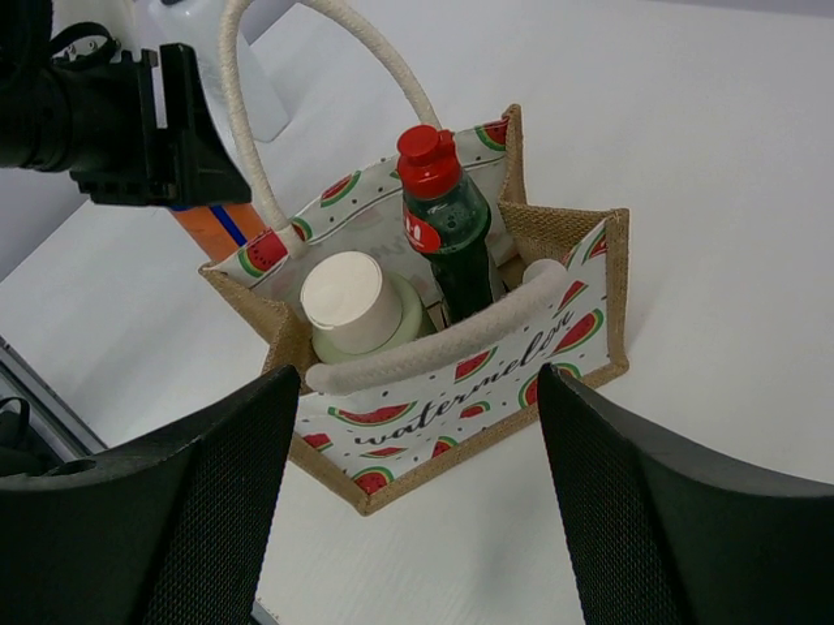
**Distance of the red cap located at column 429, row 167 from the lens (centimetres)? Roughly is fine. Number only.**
24

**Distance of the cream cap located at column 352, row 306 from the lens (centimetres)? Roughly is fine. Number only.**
26

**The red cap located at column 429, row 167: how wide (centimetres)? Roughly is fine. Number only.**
3

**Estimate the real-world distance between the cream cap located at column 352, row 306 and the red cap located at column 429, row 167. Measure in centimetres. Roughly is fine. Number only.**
8

